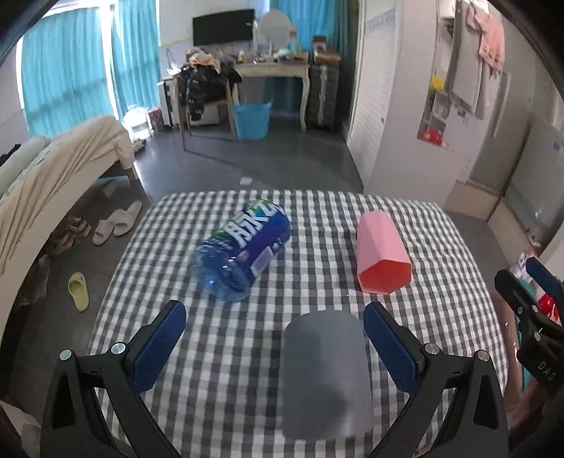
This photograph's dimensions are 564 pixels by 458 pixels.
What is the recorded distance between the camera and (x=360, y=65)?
121.0 centimetres

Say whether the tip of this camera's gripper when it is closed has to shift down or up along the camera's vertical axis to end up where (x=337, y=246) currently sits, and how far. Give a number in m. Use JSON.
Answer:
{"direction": "up", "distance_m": 0.028}

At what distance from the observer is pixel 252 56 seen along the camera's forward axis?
1.613m

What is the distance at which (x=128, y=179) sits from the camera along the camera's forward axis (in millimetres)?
1414

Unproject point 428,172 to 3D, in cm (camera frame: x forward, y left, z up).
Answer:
(99.7, -91.4, 41.2)

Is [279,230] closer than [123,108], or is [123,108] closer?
[279,230]

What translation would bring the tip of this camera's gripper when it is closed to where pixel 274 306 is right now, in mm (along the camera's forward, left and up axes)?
(102, 0, -36)

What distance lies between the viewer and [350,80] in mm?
1621

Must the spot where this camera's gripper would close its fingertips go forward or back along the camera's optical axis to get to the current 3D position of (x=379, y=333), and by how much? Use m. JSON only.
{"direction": "back", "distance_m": 0.043}

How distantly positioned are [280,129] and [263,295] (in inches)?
83.75

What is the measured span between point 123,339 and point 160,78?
3255 millimetres

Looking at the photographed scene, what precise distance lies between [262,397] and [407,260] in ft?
0.652

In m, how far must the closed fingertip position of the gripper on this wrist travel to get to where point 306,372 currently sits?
0.062

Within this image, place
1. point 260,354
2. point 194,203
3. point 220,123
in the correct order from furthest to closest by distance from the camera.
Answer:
point 220,123 → point 194,203 → point 260,354

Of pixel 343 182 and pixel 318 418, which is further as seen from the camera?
pixel 343 182

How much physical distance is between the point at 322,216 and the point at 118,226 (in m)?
1.185

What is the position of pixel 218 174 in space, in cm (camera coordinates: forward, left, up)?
(139.5, 37.7, 45.7)

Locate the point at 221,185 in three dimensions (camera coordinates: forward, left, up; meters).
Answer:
(1.306, 0.330, 0.353)

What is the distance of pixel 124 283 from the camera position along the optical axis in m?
0.240

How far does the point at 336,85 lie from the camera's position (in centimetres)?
160.4

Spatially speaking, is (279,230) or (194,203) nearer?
(279,230)

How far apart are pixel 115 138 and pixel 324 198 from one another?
1467 millimetres

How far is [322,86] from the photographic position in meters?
1.639

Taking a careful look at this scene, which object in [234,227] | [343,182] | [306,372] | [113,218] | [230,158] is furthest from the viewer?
[230,158]

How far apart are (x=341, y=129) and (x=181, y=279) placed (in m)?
2.328

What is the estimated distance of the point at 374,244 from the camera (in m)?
0.221

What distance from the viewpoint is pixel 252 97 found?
2.126m
